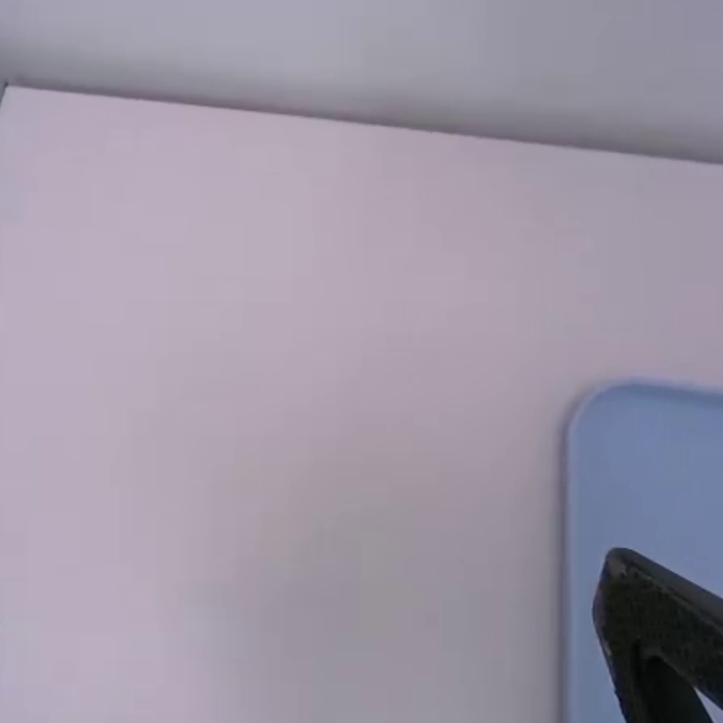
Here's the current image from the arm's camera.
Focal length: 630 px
1. For this image, determine the depth of the blue tray at pixel (682, 474). I need it in millimetres. A rough figure will do.
That's 296mm.
2. The blue tray at pixel (682, 474) is on the left or the right of the end effector?
right
